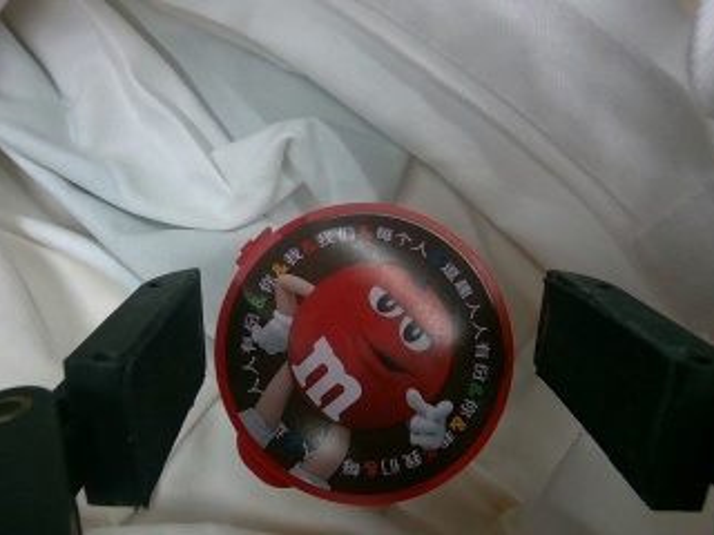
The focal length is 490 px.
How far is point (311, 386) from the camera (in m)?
0.099
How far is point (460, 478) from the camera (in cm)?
16.1
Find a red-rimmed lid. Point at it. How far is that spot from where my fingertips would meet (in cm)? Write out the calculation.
Where the fingertips would meet: at (365, 295), depth ≈ 11.2 cm
Red-rimmed lid: at (364, 333), depth ≈ 10.0 cm
Ahead = object depth - fingertip depth = 10.0 - 11.2 = -1.2 cm
Right of the fingertips ≈ -0.1 cm
Down from the fingertips ≈ 0.7 cm
Total distance = √(ahead² + right² + down²) = √((-1.2)² + (-0.1)² + 0.7²) = 1.4 cm
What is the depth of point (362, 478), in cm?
9.7
